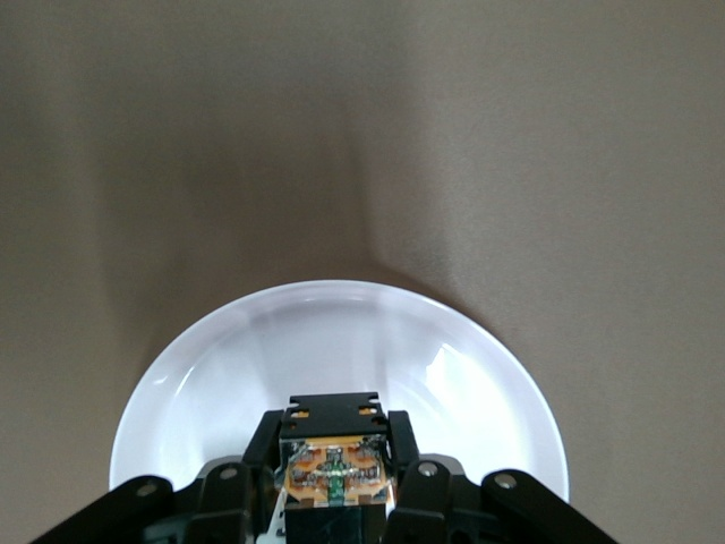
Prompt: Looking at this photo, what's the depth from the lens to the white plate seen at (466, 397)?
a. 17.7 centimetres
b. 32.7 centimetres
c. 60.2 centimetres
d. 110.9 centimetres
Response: a.

